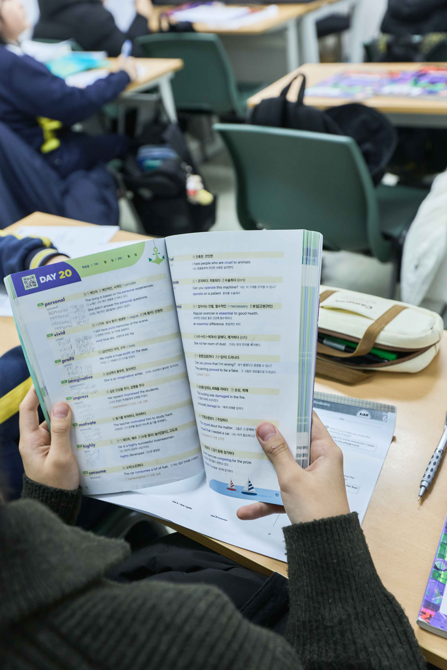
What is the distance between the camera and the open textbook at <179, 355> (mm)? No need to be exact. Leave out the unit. 657
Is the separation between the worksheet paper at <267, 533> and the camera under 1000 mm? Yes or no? yes
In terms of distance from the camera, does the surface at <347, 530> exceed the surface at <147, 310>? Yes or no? no
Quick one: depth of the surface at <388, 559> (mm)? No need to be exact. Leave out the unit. 606
